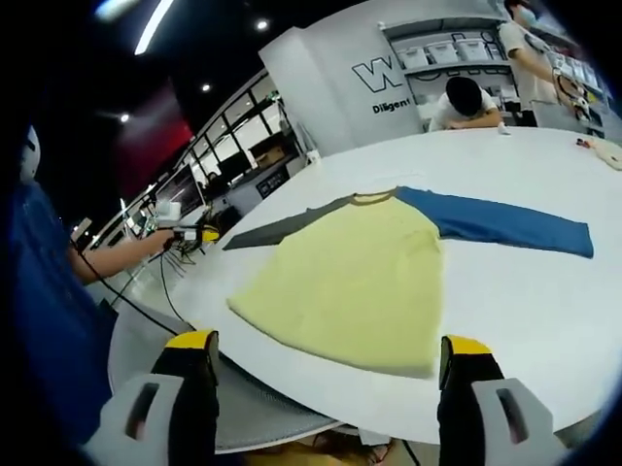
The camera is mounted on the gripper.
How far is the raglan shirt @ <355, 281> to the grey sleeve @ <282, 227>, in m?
0.354

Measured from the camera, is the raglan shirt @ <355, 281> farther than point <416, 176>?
No.

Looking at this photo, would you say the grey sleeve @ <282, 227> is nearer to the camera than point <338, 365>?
No.

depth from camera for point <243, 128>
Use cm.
378.8

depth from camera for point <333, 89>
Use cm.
222.9

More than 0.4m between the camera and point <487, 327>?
No.

